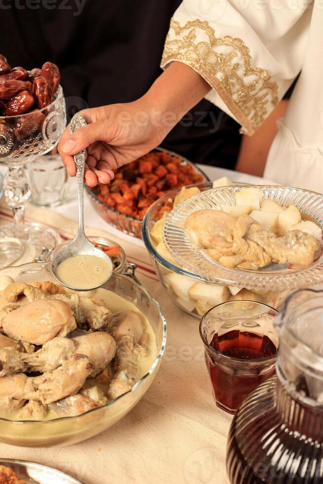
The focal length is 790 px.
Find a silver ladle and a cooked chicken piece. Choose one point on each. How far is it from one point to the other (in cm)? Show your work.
Silver ladle: at (81, 235), depth ≈ 89.6 cm
Cooked chicken piece: at (248, 240), depth ≈ 78.0 cm
Offset in the image plane ≈ 17.7 cm
Depth offset = 89.6 − 78.0 = 11.6 cm
Distance = √(offset in the image plane² + depth offset²) = √(17.7² + 11.6²) = 21.2 cm
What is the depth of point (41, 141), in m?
0.985
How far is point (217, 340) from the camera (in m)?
0.808
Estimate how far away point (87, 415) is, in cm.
71.9
